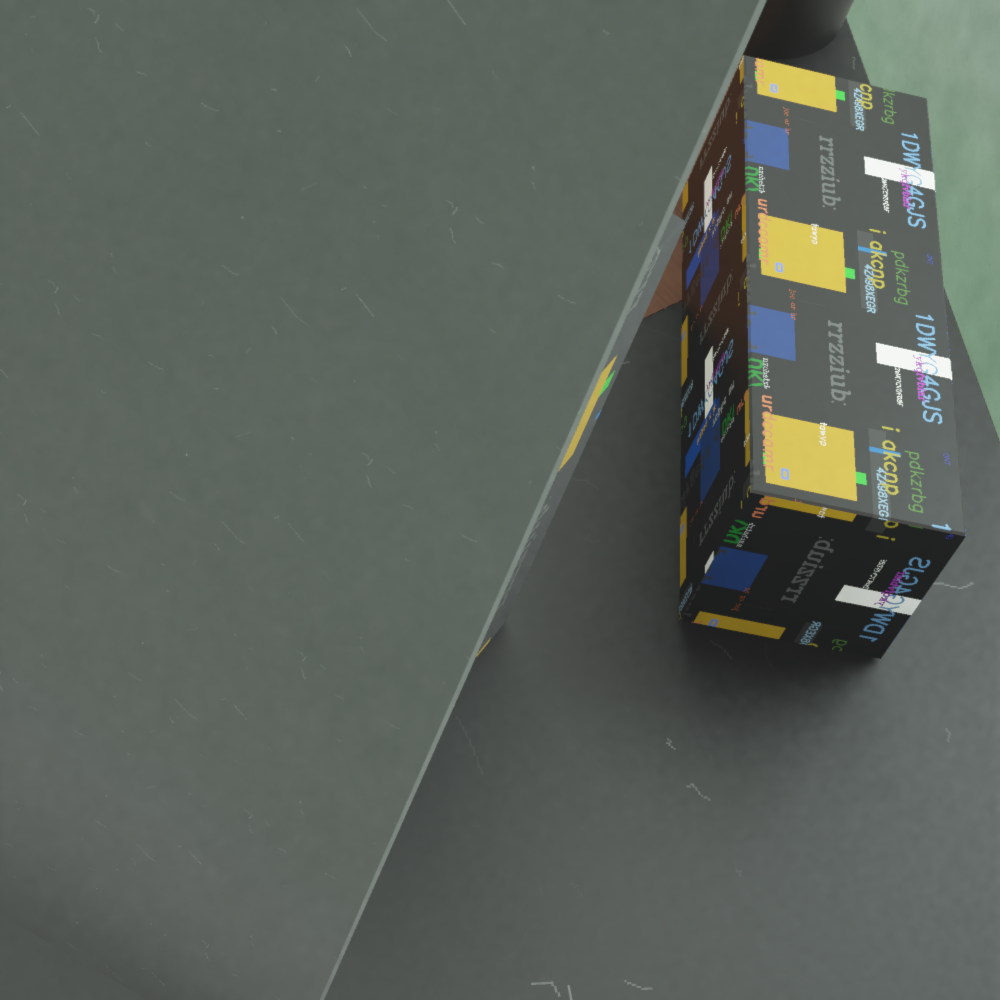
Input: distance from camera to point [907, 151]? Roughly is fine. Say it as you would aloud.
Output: eighty-three centimetres
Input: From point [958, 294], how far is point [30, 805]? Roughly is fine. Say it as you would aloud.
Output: one hundred seventeen centimetres
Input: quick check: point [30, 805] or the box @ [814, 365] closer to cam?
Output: point [30, 805]
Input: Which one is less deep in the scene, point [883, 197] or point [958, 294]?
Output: point [883, 197]
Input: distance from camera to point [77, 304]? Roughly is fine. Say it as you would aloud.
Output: forty centimetres
